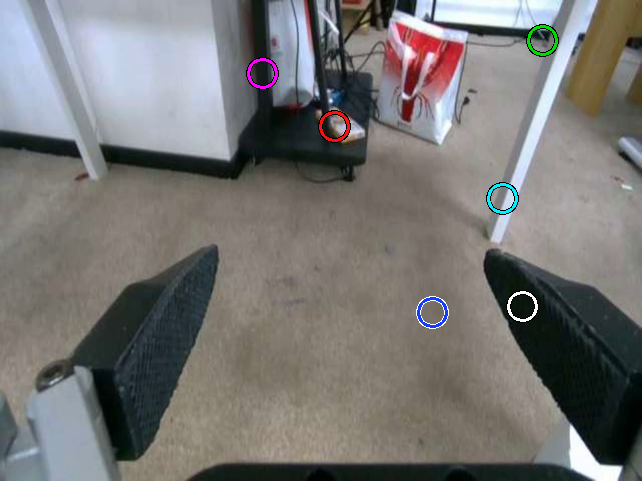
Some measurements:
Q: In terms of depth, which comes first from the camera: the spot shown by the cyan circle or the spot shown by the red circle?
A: The spot shown by the cyan circle is nearer the lens.
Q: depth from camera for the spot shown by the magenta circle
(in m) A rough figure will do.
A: The camera is 0.99 m from the spot shown by the magenta circle.
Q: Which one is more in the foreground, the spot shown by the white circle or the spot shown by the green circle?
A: Closer: the spot shown by the white circle
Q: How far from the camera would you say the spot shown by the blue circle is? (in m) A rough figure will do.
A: 0.72 m.
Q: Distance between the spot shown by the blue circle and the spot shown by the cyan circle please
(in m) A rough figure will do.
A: About 0.33 m.
